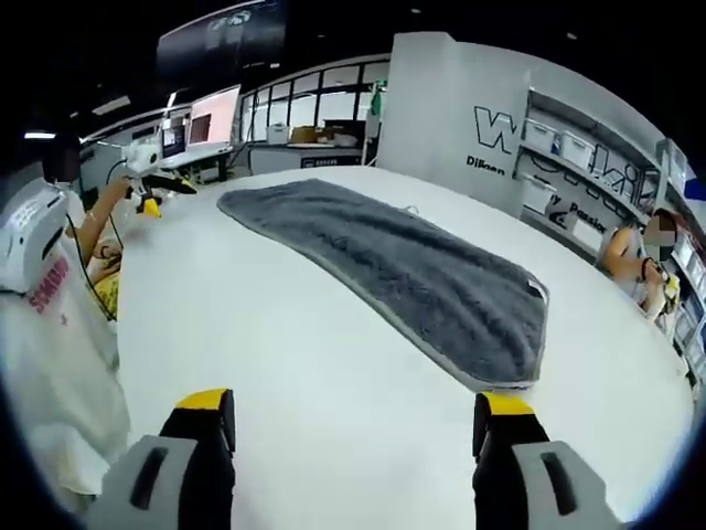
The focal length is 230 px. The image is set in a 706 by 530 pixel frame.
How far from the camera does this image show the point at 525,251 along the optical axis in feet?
1.596

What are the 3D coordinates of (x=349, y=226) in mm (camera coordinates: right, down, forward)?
(-10, -96, 397)

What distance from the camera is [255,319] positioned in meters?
0.225

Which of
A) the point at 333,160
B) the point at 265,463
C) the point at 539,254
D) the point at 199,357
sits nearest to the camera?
the point at 265,463

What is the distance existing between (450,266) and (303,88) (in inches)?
209.08

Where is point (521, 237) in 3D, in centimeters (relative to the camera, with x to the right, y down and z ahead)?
(50.7, -13.5, 56.8)

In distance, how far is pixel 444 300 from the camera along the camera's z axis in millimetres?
264

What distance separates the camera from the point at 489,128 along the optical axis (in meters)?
1.938

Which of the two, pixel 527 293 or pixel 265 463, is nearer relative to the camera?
pixel 265 463

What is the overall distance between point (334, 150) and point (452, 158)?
55.40 inches

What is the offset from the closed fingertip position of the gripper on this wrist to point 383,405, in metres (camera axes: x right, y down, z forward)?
(0.011, 0.043, 0.038)

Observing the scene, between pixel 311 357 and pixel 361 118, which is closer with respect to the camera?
pixel 311 357

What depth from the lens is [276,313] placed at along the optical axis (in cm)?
23.6

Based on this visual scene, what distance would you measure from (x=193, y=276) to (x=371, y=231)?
0.294m

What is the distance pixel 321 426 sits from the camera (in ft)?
0.482

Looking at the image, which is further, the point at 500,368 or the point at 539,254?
the point at 539,254

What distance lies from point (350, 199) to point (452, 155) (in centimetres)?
250.8

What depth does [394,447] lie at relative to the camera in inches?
5.39

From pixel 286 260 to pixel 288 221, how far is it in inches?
4.31

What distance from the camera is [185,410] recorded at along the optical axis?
0.217 ft

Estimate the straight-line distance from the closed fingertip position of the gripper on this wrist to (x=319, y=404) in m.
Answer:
0.065

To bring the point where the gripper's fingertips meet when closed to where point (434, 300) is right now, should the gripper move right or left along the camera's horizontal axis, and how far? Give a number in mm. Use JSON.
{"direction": "right", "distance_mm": 82}

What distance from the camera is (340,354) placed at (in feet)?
0.668

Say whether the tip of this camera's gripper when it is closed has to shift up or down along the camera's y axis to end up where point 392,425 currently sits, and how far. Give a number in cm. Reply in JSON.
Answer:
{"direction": "down", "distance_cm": 5.4}

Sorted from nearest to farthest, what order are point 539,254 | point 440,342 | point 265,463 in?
1. point 265,463
2. point 440,342
3. point 539,254

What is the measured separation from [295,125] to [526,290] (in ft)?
17.591

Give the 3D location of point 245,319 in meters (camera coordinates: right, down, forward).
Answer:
(-0.115, 0.039, 0.222)
